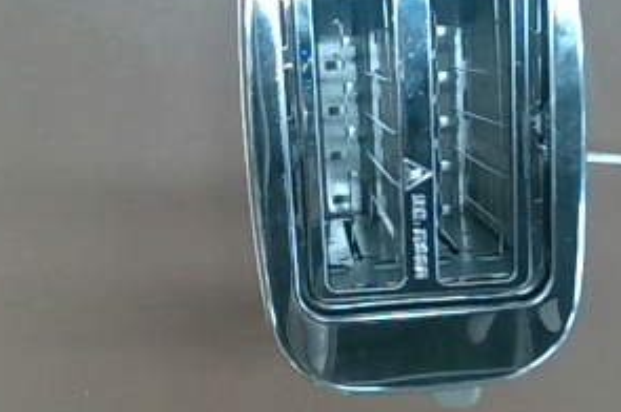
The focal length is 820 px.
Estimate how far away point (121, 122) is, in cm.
55.0
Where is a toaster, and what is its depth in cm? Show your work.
Pixel: (415, 118)
Opposite edges: (244, 131), (584, 120)
Size in the image = √((584 - 244)² + (131 - 120)²) = 340 px
Real size ≈ 15.4 cm
Depth = focal length × real size / size in the image = 820 × 15.4 / 340 = 37.1 cm
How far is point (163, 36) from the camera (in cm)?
54.1
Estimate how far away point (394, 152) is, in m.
0.376
